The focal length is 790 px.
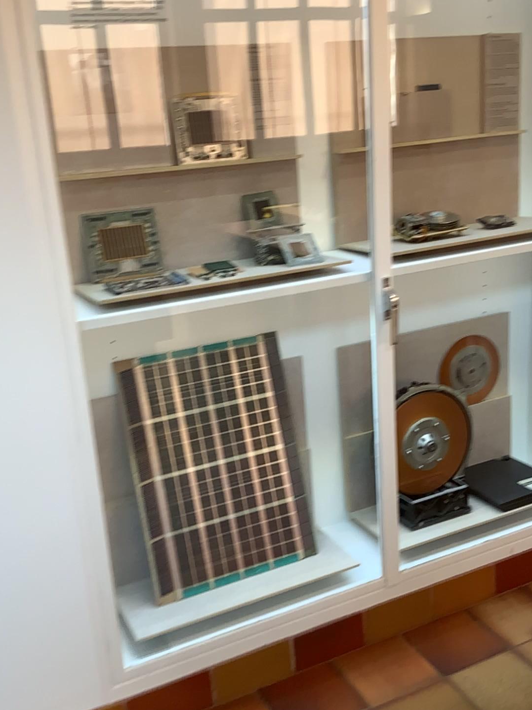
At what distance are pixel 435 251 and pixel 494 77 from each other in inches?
30.0

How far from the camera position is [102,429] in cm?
231

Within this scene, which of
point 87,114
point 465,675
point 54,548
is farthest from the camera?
point 465,675

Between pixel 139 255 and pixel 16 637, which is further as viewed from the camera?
pixel 139 255

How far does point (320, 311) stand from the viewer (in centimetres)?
258

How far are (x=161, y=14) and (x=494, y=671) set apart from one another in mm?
2057

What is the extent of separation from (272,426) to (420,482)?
0.58 metres

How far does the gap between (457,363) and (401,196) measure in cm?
64

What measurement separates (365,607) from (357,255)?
1067 millimetres

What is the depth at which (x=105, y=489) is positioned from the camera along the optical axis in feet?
7.64

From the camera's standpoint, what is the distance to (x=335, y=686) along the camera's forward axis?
7.46 feet

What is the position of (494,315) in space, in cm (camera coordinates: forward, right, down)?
(289, 84, -15)

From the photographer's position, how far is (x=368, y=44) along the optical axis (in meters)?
2.14

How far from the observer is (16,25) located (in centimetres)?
176

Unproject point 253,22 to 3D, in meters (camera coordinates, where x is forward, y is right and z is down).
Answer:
(2.21, -0.03, -0.94)

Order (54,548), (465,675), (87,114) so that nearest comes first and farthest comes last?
(54,548)
(87,114)
(465,675)

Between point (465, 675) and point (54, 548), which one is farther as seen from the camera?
point (465, 675)

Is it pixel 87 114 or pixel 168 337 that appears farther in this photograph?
pixel 168 337

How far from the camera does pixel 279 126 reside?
2.31m

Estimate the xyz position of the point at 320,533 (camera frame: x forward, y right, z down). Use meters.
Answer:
(2.74, 0.19, 0.62)

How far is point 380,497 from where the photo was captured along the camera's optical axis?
2344 mm

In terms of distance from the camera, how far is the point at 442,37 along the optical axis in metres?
2.50

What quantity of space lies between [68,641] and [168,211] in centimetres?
117
